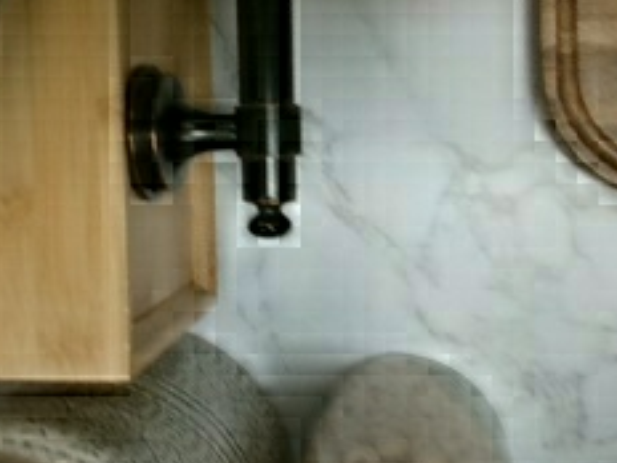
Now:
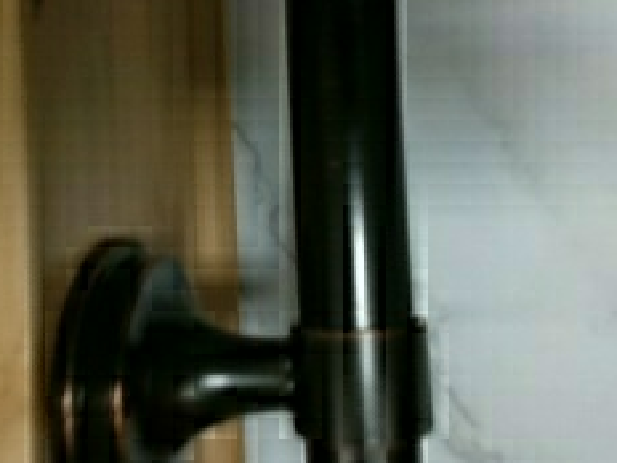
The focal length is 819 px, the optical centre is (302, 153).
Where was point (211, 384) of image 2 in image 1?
[195, 135]
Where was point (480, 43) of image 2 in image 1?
out of view
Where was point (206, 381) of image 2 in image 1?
[193, 133]
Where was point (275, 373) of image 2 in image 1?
[226, 130]
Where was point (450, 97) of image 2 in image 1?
[341, 5]
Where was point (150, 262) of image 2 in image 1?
[163, 75]
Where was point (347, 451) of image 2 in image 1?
[258, 160]
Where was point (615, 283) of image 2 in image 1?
[432, 117]
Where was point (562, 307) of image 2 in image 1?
[401, 131]
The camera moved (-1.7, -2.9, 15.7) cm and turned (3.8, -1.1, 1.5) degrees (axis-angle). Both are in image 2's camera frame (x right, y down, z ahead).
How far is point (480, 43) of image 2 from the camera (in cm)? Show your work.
Match in image 1: out of view, so can't triangulate
Depth by eye ≈ 23.3 cm
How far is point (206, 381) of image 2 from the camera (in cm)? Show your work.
Match in image 1: (193, 133)
Lens distortion: small
Corrected for the turn = (193, 133) rotated by (-3.8, 1.1, -1.5) degrees = (209, 190)
Shift in y = 190 − 381 = -191 px
Pixels from centre = 190 − 153 = 37 px
Depth = (focal length × move down − pixels from centre × move ahead) / shift = (819 × (-2.9) − 37 × 15.7) / (-191) = (-2375.1 − 580.9) / (-191) = -2956 / (-191) = 15.5 cm
